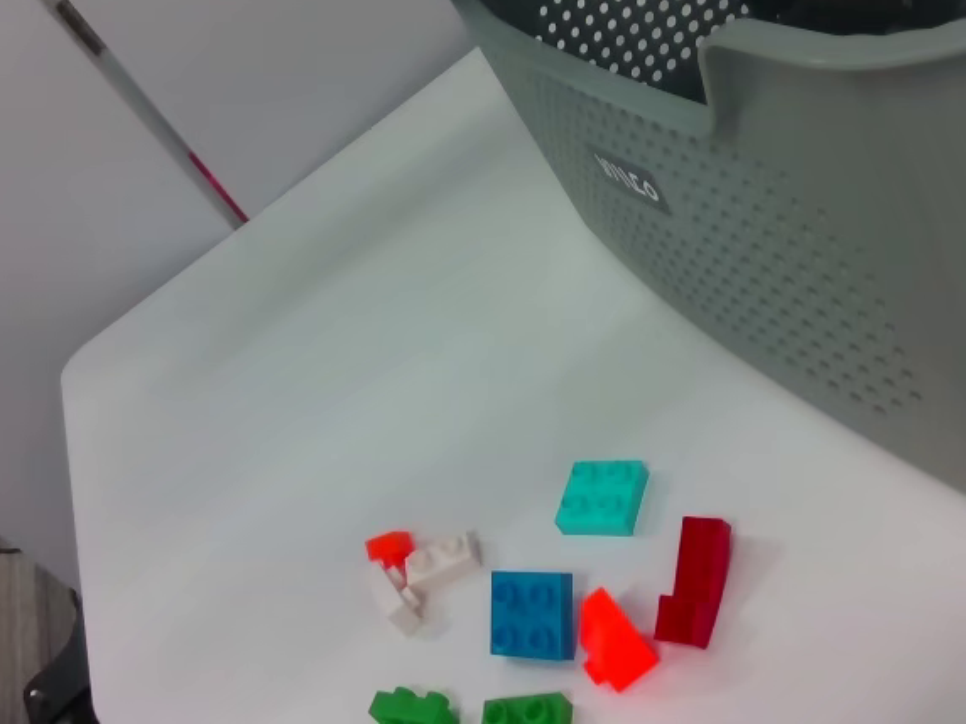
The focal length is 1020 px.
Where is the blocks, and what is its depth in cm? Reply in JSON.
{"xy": [531, 613], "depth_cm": 38.1}
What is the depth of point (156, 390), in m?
0.70
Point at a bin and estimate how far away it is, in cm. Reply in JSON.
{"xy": [797, 237], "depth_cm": 29.7}
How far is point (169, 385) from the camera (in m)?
0.70
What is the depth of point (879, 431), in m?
0.35
